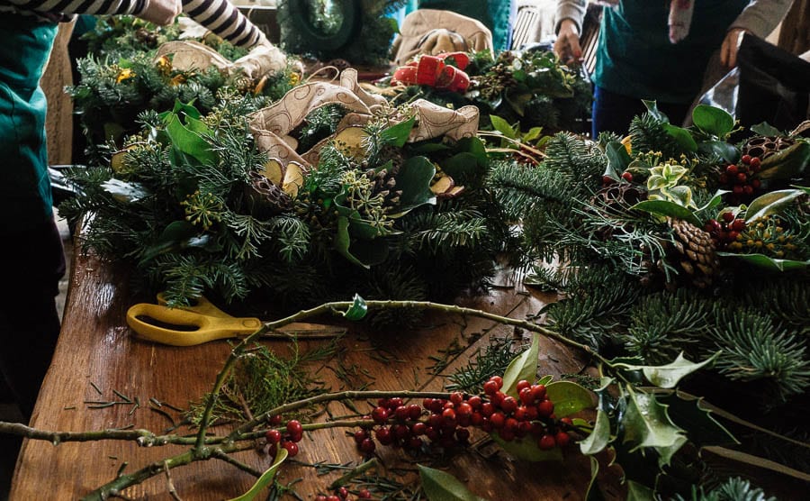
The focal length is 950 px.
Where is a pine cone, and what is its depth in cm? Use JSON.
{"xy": [694, 252], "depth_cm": 81.4}
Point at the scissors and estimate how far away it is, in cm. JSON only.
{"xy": [208, 323], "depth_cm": 90.3}
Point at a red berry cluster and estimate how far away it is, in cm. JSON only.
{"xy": [463, 417], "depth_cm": 73.3}
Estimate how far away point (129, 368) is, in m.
0.840
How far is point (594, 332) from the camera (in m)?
0.830
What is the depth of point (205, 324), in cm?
90.2
